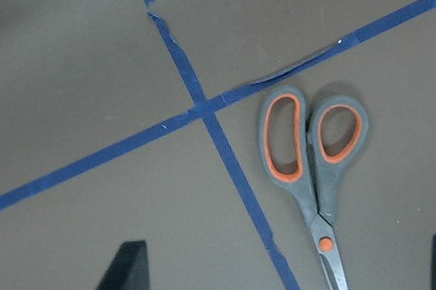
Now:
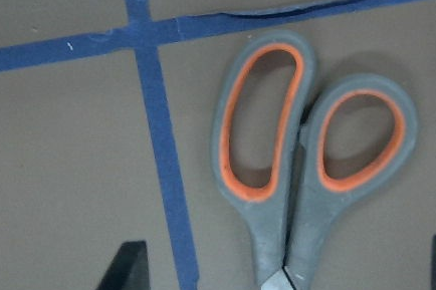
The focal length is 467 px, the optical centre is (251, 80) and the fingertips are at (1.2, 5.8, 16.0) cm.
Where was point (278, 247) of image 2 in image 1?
[313, 202]
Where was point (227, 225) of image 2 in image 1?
[281, 199]
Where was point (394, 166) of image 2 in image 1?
[361, 140]
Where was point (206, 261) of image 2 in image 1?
[274, 223]
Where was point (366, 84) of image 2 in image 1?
[334, 102]
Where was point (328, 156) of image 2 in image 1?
[325, 145]
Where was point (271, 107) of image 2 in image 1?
[287, 128]
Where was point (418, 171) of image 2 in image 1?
[375, 139]
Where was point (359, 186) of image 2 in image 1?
[346, 156]
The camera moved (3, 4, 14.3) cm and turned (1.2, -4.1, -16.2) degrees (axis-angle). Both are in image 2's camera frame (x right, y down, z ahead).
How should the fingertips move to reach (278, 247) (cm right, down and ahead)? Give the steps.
Same point in image 1: (313, 202)
Lens distortion: small
Corrected for the turn = (313, 202) rotated by (-1.2, 4.1, 16.2) degrees = (309, 231)
Parallax in x = 309 - 278 = 31 px
Pixels from centre = 309 - 251 = 58 px
Depth = (focal length · move right - pixels from centre · move ahead) / parallax = (467 · 3 - 58 · 14.3) / 31 = (1401 - 829.4) / 31 = 571.6 / 31 = 18.4 cm
Right of the camera = (x - centre x) · depth / focal length = (278 - 251) · 18.4 / 467 = 1.1 cm
Down from the camera = (y - centre y) · depth / focal length = (247 - 80) · 18.4 / 467 = 6.6 cm
Offset = (right, down, depth) - fingertips = (1.1, 6.6, 18.4) - (1.2, 5.8, 16.0) = (-0.1, 0.8, 2.4) cm
If I closed now, would that point be between the fingertips? no
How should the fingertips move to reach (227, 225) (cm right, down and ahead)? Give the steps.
Same point in image 1: (281, 199)
Lens distortion: small
Corrected for the turn = (281, 199) rotated by (-1.2, 4.1, 16.2) degrees = (278, 218)
Parallax in x = 278 - 227 = 51 px
Pixels from centre = 278 - 251 = 27 px
Depth = (focal length · move right - pixels from centre · move ahead) / parallax = (467 · 3 - 27 · 14.3) / 51 = (1401 - 386.1) / 51 = 1014.9 / 51 = 19.9 cm
Right of the camera = (x - centre x) · depth / focal length = (227 - 251) · 19.9 / 467 = -1.0 cm
Down from the camera = (y - centre y) · depth / focal length = (225 - 80) · 19.9 / 467 = 6.2 cm
Offset = (right, down, depth) - fingertips = (-1.0, 6.2, 19.9) - (1.2, 5.8, 16.0) = (-2.2, 0.4, 3.9) cm
If I closed now, would that point be between the fingertips? no
